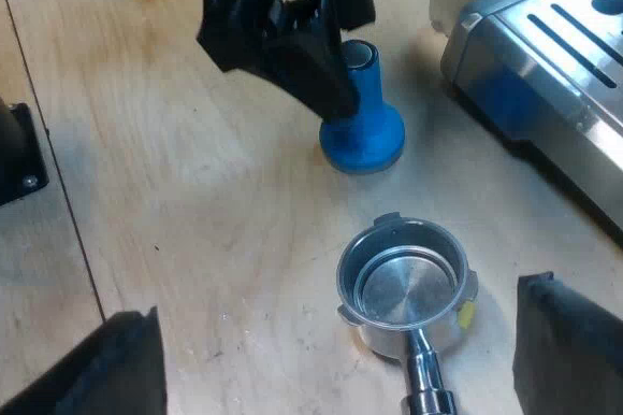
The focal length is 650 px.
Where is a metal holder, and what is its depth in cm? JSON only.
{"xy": [407, 285], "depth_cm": 31.2}
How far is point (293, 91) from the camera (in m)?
0.316
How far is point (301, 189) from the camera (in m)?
0.378
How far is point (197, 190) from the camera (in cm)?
38.7
